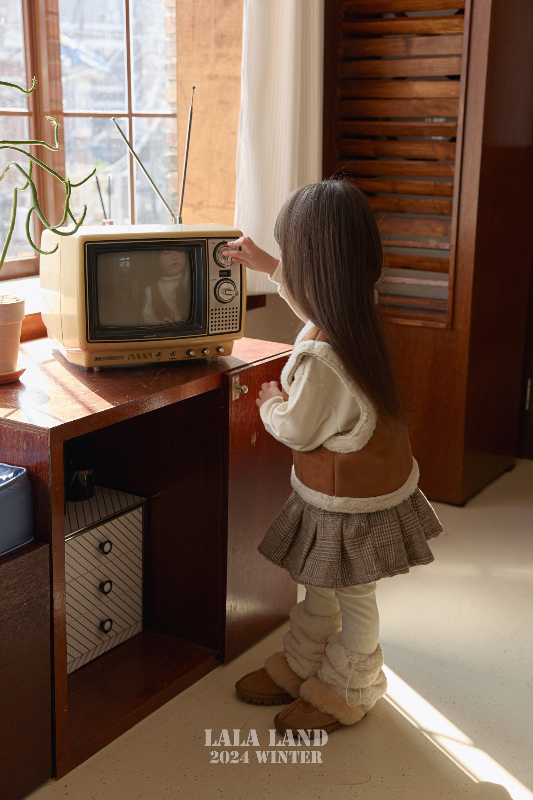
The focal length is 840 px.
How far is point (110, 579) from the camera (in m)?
1.751
